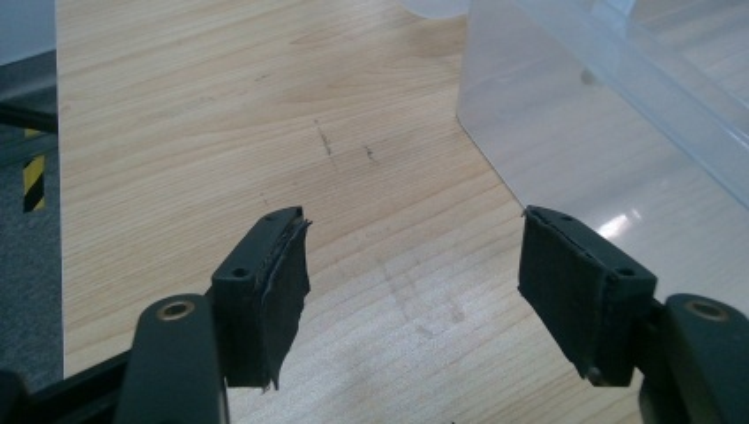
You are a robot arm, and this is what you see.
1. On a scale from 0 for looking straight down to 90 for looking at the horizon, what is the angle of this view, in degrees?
31°.
